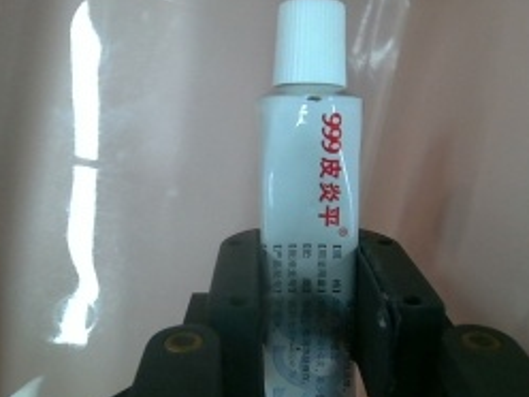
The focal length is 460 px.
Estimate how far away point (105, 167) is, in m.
0.167
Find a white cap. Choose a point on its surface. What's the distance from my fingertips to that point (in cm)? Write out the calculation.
Where the fingertips would meet: at (302, 270), depth ≈ 11.4 cm
White cap: at (310, 58), depth ≈ 9.2 cm
Ahead = object depth − fingertip depth = 9.2 − 11.4 = -2.2 cm
Right of the fingertips ≈ 0.0 cm
Down from the fingertips ≈ -4.4 cm
Straight-line distance = √(ahead² + right² + down²) = √((-2.2)² + 0.0² + (-4.4)²) = 4.9 cm
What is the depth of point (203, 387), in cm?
6.3
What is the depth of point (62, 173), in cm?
16.5
